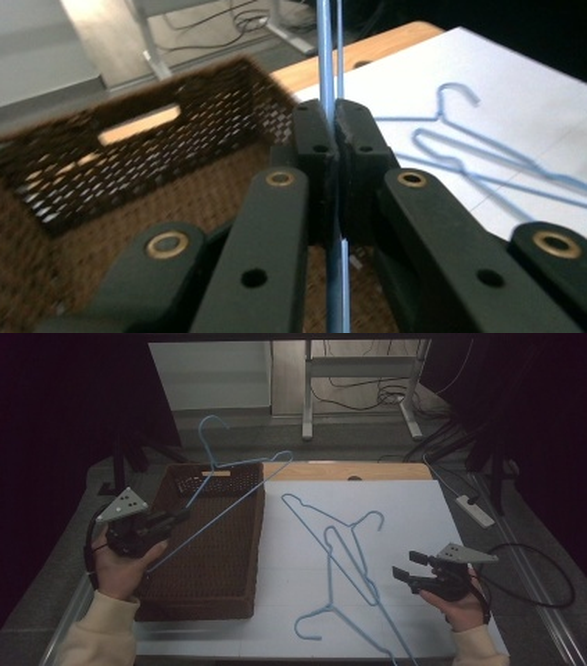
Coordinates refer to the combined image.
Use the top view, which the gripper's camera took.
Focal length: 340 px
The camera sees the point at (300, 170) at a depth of 8.7 centimeters.
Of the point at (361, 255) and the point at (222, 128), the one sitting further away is the point at (222, 128).
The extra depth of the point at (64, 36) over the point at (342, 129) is 130.9 centimeters.
